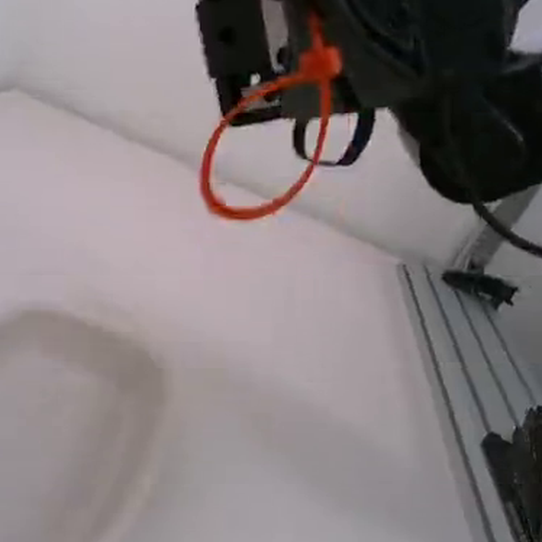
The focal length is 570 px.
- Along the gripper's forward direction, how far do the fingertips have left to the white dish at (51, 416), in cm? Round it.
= 22
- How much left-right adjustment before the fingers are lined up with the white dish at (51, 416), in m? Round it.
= 0.13 left
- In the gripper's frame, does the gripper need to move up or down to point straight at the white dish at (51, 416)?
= down
